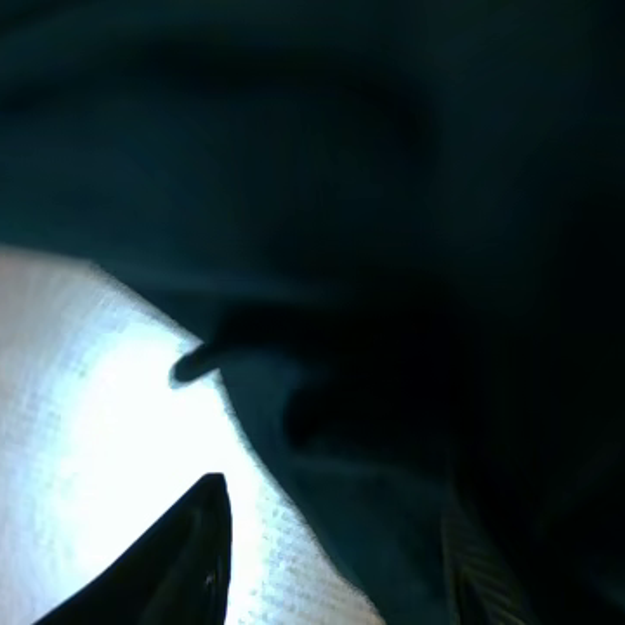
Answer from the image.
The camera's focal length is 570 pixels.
The end effector reaches the navy garment at (x=599, y=165) with its fingertips after moving 2.3 in right, 1.9 in up and 2.1 in forward.
